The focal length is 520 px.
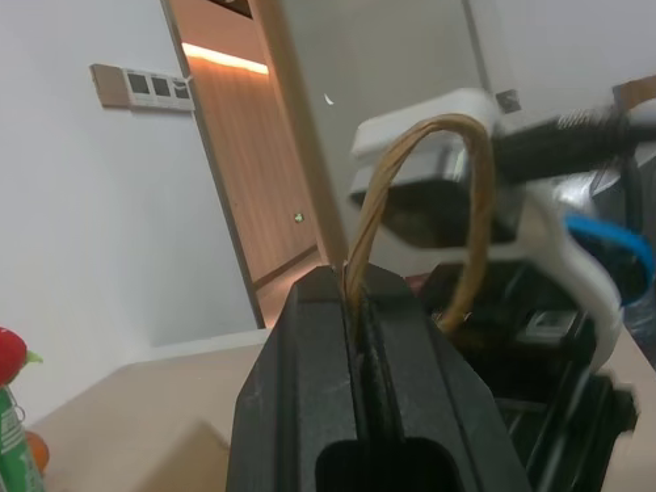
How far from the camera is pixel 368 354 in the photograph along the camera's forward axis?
72 mm

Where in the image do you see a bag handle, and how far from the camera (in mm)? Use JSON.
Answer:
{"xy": [480, 202], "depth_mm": 103}

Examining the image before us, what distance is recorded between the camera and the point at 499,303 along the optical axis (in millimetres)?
154

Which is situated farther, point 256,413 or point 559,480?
point 559,480

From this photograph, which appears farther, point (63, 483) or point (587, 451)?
point (63, 483)

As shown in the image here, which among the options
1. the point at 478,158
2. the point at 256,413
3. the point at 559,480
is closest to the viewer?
the point at 256,413

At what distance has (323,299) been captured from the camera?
78 mm

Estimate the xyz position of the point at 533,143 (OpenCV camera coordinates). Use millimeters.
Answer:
(44, -22, 113)

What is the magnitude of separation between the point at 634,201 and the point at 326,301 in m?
0.211

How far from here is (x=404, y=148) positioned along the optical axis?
85mm

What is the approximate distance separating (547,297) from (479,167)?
6.8 cm

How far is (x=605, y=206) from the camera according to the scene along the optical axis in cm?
23.8

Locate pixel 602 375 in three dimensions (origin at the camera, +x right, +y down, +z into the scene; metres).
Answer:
(0.073, 0.035, 0.139)

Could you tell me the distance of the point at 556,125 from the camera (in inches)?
4.50

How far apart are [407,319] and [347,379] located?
0.014 metres

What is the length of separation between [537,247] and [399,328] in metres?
0.076

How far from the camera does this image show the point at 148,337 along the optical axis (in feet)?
3.284

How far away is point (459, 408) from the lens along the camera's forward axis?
6.3 cm
